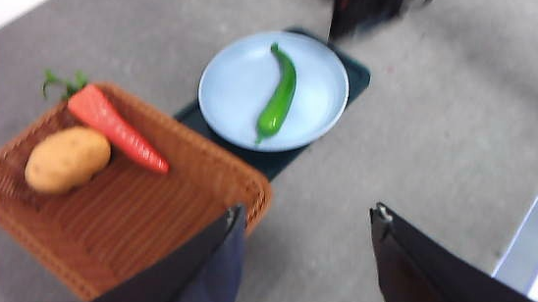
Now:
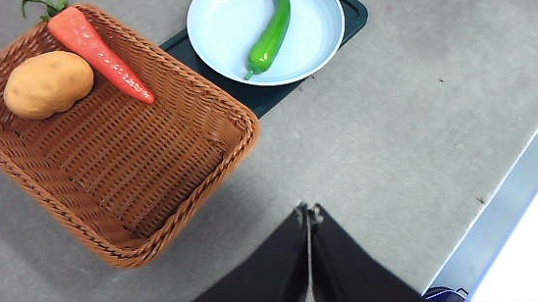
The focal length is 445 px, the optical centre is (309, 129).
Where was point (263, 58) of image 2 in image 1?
[272, 123]
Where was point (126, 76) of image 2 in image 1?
[141, 149]
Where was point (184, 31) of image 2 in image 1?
[195, 102]
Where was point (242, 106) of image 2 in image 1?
[253, 171]
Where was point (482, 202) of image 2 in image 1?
[499, 256]
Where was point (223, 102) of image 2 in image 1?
[235, 168]
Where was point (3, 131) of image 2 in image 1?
[24, 209]
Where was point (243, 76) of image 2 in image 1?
[253, 142]
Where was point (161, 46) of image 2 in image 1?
[174, 117]
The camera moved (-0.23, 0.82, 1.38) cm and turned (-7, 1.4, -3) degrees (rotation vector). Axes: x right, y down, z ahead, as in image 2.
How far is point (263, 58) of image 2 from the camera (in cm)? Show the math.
In image 1: (272, 123)
Lens distortion: small
With the camera's turn undone = (272, 123) rotated by (7, -1.4, 3) degrees = (262, 66)
Parallax in y = 66 − 58 = 8 px, too small to triangulate
Depth ≈ 54.1 cm
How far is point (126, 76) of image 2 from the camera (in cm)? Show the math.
In image 1: (141, 149)
Lens distortion: small
With the camera's turn undone = (141, 149) rotated by (7, -1.4, 3) degrees = (128, 85)
Parallax in y = 85 − 76 = 9 px, too small to triangulate
Depth ≈ 50.6 cm
